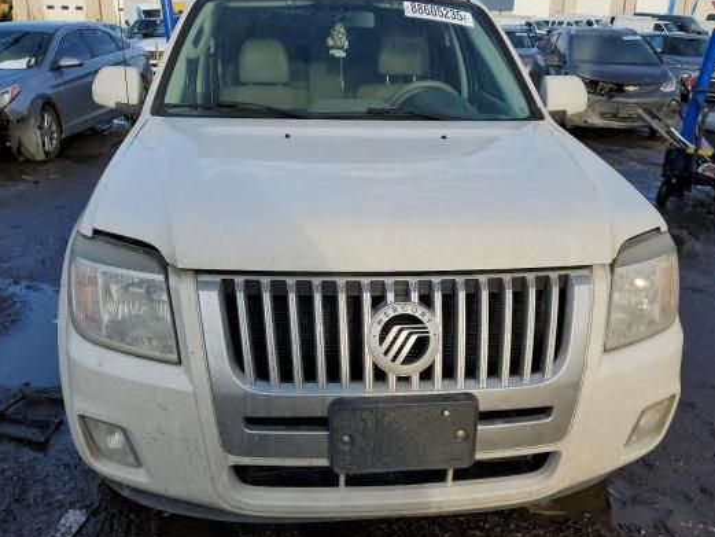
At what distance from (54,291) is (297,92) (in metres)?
2.47

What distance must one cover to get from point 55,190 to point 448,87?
17.6 ft

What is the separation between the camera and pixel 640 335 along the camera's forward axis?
6.60ft

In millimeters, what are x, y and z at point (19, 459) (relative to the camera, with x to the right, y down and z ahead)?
(-1381, 780, 2772)

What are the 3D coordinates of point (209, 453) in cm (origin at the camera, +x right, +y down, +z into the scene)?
(-40, 50, 184)

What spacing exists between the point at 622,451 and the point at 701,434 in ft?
4.07

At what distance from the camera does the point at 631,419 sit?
201 cm

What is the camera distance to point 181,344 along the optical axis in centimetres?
180

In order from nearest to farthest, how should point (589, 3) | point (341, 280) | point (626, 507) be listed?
point (341, 280) < point (626, 507) < point (589, 3)

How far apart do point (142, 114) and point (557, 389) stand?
7.06 feet

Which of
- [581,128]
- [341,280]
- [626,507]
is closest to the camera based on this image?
[341,280]

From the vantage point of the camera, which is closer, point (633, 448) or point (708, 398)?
point (633, 448)

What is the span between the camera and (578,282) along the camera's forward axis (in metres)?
1.88

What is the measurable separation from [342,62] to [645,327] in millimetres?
1926

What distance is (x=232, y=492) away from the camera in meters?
1.88

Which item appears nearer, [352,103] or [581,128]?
[352,103]

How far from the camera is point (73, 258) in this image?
1.99 metres

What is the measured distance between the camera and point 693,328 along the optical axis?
161 inches

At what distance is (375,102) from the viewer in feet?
10.1

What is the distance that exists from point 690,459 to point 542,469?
4.02 feet

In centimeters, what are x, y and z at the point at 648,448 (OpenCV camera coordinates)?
(93, 57, 215)

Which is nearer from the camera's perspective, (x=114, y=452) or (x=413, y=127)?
(x=114, y=452)

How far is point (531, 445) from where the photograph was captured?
75.2 inches
